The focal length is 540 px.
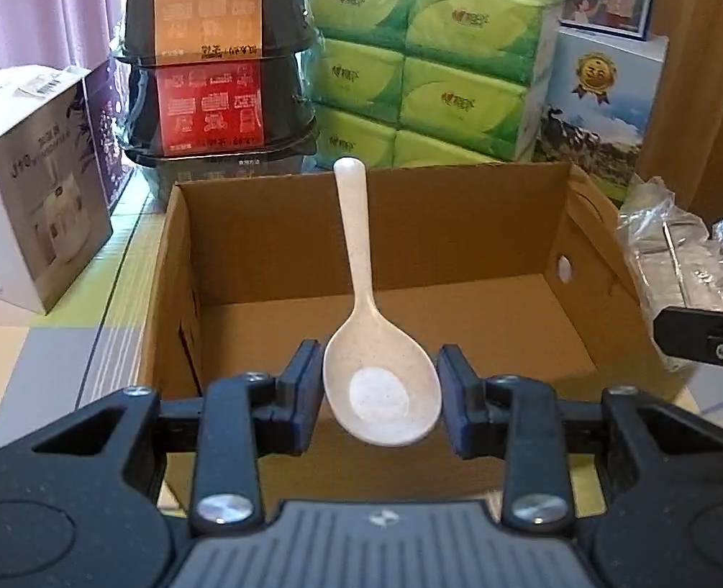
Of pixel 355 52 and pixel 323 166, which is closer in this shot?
pixel 355 52

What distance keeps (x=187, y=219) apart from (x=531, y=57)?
32.6cm

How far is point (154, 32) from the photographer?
16.53 inches

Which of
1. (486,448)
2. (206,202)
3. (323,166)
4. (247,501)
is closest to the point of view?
(247,501)

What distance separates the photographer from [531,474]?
7.1 cm

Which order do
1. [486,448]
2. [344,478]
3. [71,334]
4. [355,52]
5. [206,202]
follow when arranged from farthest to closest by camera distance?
[355,52] > [71,334] > [206,202] > [344,478] > [486,448]

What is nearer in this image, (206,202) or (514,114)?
(206,202)

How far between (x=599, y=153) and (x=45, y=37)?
4.453ft

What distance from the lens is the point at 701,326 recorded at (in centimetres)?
15.4

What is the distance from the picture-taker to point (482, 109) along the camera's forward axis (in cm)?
48.4

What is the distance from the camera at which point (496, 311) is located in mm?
479

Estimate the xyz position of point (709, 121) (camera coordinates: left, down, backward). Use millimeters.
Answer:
(-602, -281, -750)

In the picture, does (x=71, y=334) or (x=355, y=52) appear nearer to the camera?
(x=71, y=334)

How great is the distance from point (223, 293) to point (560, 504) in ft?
1.382

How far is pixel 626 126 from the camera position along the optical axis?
0.525 meters

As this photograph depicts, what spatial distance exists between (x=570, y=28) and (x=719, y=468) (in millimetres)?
579

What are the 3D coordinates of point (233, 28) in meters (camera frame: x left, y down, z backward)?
(0.118, -0.235, -0.431)

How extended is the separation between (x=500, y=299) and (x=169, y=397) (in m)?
0.316

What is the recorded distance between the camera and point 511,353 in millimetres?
443

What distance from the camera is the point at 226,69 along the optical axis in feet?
1.498

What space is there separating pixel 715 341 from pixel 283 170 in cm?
46.2

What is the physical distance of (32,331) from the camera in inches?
16.81

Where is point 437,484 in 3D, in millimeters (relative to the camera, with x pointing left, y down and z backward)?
(-45, 119, -316)
